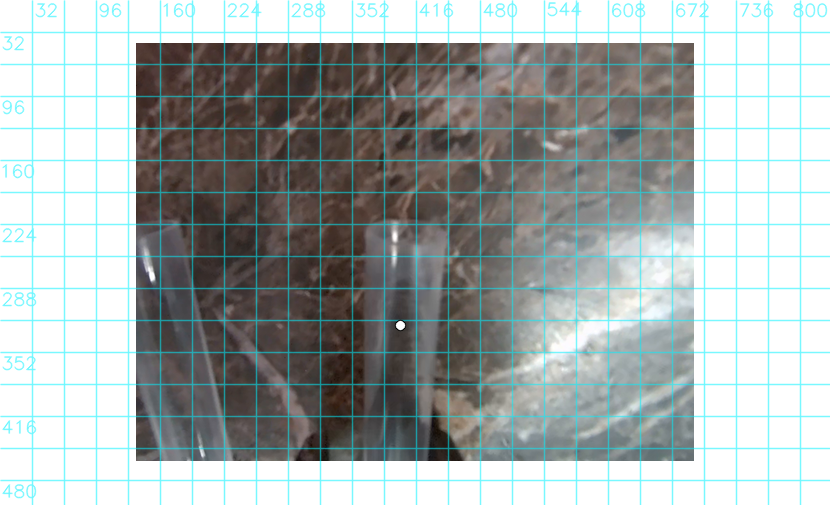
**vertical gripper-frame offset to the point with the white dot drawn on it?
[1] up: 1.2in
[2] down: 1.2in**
1

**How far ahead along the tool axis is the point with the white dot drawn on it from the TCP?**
0.3in

